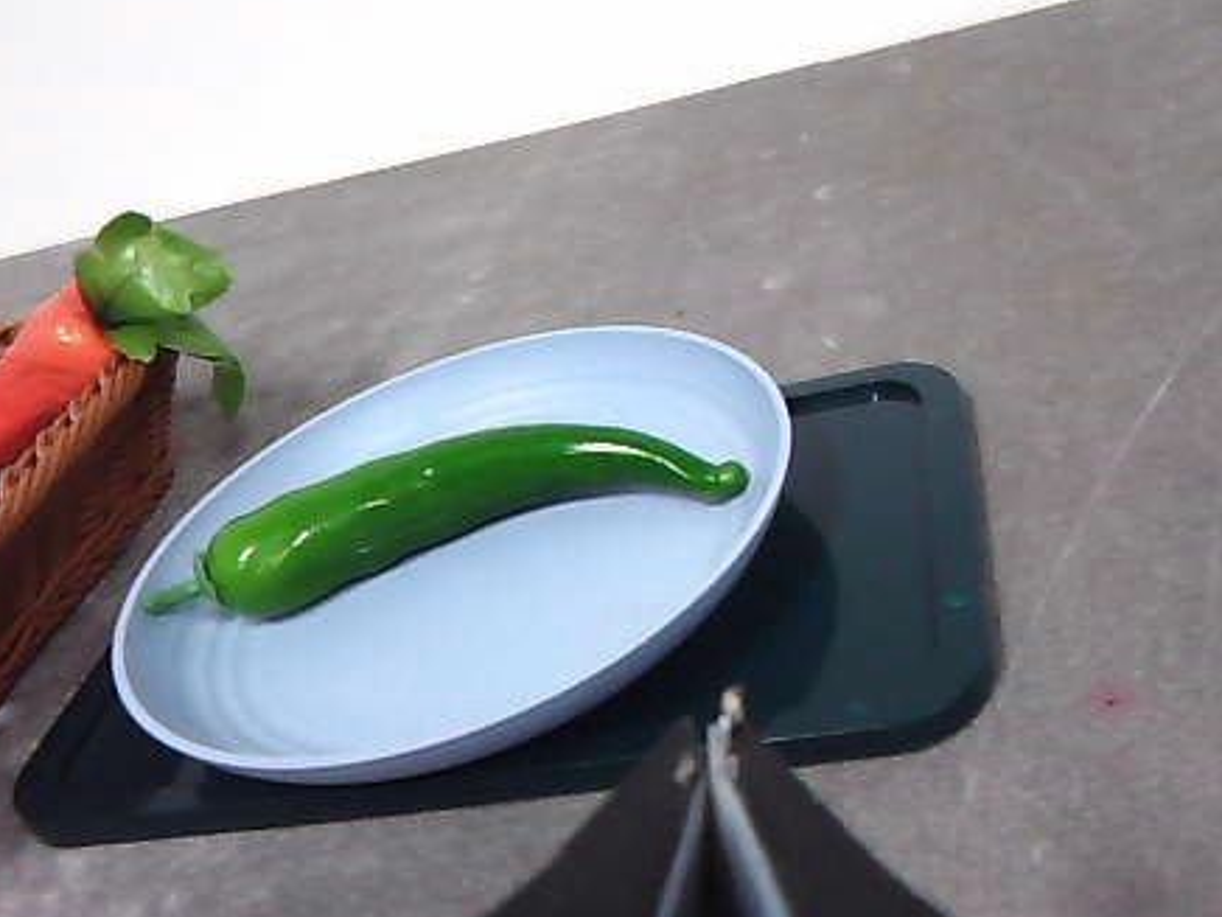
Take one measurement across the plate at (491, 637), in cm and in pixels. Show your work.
Physical span ≈ 19.0 cm
Opposite edges: (134, 712), (782, 405)
Apparent span = √((782 − 134)² + (712 − 405)²) = 717 px
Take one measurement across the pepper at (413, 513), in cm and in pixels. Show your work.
Physical span ≈ 14.6 cm
Opposite edges: (193, 570), (676, 446)
Apparent span = √((676 − 193)² + (570 − 446)²) = 499 px
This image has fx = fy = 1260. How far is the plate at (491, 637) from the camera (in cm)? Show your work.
Depth = focal length × physical span ÷ apparent span = 1260 × 19.0 ÷ 717 = 33.4 cm
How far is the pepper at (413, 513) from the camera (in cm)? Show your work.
Depth = focal length × physical span ÷ apparent span = 1260 × 14.6 ÷ 499 = 36.9 cm
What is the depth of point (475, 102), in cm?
73.6
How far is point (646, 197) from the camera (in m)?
0.611
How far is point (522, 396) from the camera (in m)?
0.434
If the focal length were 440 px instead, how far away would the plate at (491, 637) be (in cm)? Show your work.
Depth = focal length × physical span ÷ apparent span = 440 × 19.0 ÷ 717 = 11.7 cm
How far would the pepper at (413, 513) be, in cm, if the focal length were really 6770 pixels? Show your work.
Depth = focal length × physical span ÷ apparent span = 6770 × 14.6 ÷ 499 = 198.1 cm
